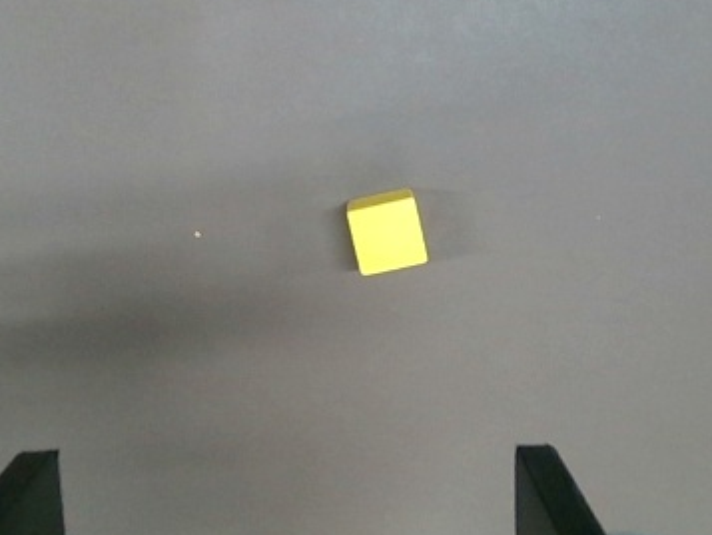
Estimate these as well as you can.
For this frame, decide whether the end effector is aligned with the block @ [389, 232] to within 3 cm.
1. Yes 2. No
2
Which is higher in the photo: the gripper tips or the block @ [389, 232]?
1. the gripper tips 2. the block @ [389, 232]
2
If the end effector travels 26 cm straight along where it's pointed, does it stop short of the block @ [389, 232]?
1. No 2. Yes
2
